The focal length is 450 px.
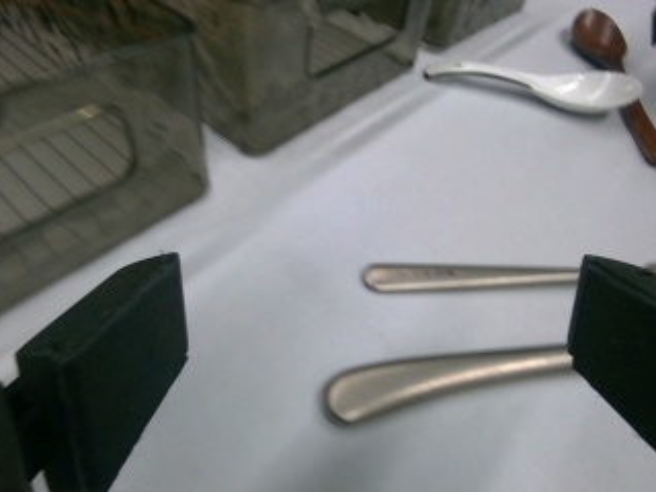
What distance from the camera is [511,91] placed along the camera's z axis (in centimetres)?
29.7

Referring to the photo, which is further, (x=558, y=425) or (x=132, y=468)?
(x=558, y=425)

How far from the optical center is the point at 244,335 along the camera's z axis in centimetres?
16.7

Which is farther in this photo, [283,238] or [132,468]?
[283,238]

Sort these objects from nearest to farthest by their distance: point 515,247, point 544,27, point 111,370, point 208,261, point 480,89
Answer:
point 111,370 → point 208,261 → point 515,247 → point 480,89 → point 544,27

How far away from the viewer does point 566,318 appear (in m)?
0.18

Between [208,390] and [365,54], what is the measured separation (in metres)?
0.19

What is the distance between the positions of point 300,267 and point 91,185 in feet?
0.34

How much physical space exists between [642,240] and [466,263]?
0.10 m

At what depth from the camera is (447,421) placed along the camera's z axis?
153 millimetres

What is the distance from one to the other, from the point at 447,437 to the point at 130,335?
11.7 cm

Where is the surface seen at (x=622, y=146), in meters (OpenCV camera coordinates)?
(0.183, -0.062, 0.270)

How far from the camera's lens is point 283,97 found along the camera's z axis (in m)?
0.21

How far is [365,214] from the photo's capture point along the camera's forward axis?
0.695 ft

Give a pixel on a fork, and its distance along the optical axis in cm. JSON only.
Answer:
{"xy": [519, 277], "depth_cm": 19.3}

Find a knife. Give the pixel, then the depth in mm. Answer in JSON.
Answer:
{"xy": [447, 374], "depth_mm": 160}

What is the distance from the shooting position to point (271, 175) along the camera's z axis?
8.75 inches

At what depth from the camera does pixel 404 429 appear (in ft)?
0.49

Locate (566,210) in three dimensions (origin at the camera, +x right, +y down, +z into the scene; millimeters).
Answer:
(124, -19, 228)
